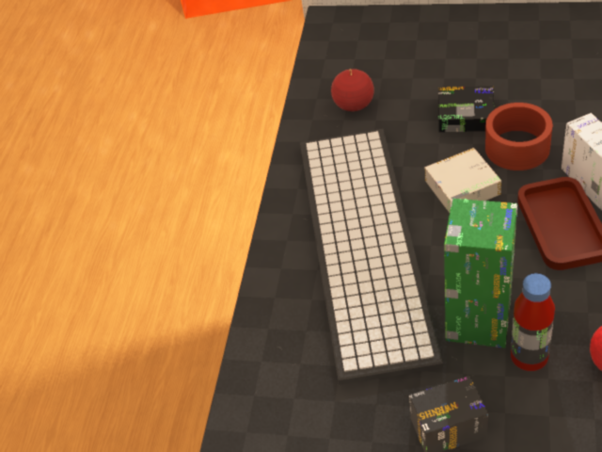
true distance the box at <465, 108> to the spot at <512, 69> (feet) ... 0.5
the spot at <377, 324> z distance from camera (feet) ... 3.9
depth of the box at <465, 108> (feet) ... 4.6
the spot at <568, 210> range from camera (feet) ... 4.2
